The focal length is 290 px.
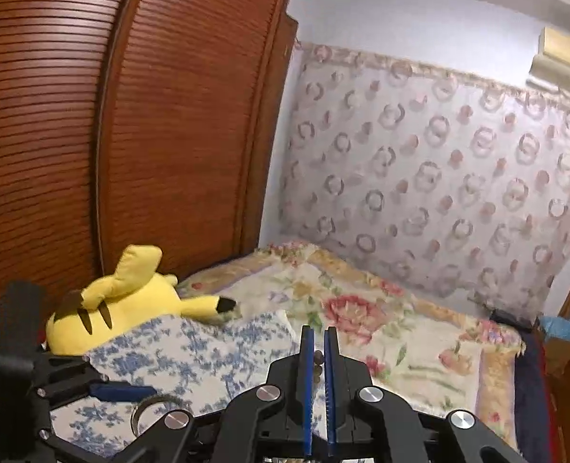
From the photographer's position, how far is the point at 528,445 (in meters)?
0.445

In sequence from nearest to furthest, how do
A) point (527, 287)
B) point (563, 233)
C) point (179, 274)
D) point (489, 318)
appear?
point (179, 274) < point (563, 233) < point (527, 287) < point (489, 318)

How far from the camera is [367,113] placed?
190.6cm

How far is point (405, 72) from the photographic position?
1700mm

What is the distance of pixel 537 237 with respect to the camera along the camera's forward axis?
138.0cm

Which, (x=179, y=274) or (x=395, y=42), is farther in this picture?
(x=395, y=42)

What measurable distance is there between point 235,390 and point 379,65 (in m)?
2.133

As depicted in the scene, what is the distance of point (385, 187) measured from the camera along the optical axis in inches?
76.55

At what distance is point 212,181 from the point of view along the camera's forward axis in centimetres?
118.9

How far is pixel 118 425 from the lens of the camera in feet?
0.901

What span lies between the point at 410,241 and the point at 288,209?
1001 mm

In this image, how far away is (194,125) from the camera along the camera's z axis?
3.308 feet

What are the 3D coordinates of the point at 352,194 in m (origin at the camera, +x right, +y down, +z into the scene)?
(0.484, -0.271, 2.087)

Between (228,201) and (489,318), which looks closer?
(228,201)

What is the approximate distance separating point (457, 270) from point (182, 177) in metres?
1.784

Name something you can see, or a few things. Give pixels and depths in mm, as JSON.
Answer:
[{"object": "wooden wardrobe", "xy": [83, 134], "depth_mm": 684}]

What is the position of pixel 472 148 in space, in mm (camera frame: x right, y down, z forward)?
(1193, -578, 1575)

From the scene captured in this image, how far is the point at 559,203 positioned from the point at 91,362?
228.0 centimetres
